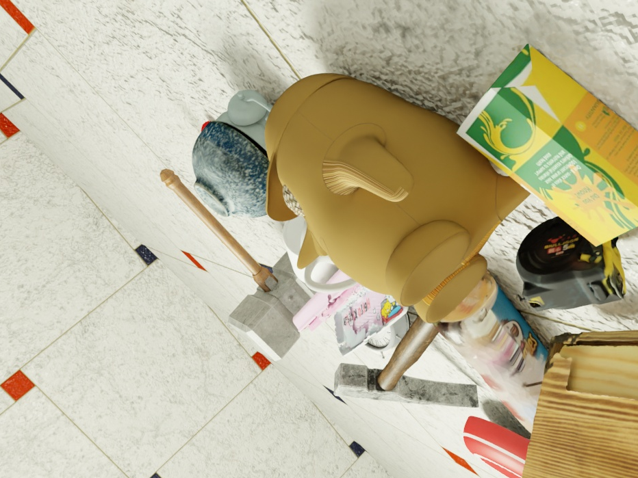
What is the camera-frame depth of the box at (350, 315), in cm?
80.3
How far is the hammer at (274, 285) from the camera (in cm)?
91.7
